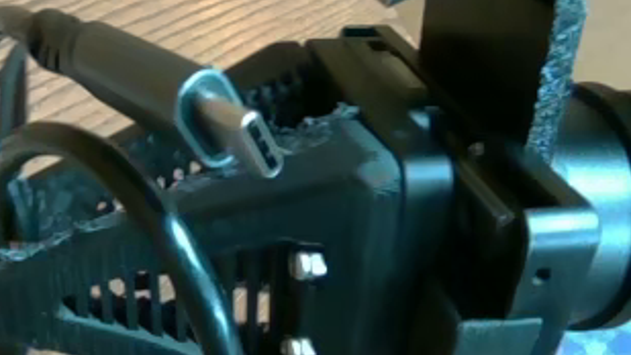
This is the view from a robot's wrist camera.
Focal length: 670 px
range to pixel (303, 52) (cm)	16.1
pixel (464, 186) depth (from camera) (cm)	11.8
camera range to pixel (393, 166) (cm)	11.3
